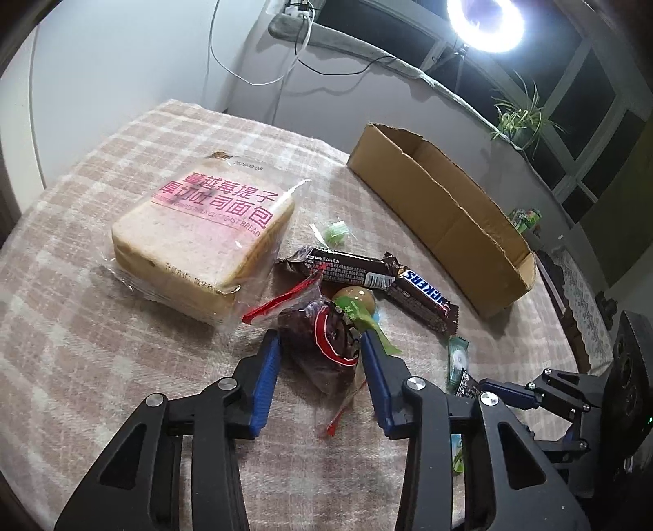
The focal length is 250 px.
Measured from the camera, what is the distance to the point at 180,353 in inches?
4.20

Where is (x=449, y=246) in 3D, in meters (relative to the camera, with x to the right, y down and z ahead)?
(0.130, -0.025, 0.231)

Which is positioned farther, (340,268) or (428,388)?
(340,268)

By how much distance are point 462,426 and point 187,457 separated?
0.112 m

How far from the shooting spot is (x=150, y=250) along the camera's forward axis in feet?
0.319

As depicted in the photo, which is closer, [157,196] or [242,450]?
[242,450]

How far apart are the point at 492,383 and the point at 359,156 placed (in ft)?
0.894

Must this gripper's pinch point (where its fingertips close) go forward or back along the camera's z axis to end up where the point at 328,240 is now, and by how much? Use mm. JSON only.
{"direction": "forward", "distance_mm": 67}

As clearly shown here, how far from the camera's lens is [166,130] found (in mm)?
210

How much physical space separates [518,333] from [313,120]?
70.9 cm

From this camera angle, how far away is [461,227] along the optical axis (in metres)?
0.212

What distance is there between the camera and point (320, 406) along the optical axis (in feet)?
0.388

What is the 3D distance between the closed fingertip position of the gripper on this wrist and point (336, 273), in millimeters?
41

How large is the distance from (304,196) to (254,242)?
113 mm

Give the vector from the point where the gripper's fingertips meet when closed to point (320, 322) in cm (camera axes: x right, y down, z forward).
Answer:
(0.0, -1.2, -2.3)

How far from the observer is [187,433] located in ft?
0.200

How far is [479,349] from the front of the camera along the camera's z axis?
196 mm

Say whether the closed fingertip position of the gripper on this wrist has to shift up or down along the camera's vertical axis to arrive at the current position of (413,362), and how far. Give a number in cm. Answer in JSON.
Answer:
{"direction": "down", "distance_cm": 2.8}

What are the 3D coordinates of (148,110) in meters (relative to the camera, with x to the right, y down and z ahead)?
(-0.230, -0.215, 0.222)

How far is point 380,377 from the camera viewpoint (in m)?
0.085

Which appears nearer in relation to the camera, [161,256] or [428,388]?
[428,388]

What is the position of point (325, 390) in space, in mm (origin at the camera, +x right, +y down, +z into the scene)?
(2, 61, 119)

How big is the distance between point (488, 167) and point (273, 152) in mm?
810

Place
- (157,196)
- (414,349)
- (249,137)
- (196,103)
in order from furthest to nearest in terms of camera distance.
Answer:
(196,103) → (249,137) → (414,349) → (157,196)

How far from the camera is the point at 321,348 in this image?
0.105 meters

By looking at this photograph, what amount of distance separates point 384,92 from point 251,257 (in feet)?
2.265

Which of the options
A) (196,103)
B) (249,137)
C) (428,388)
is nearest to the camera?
(428,388)
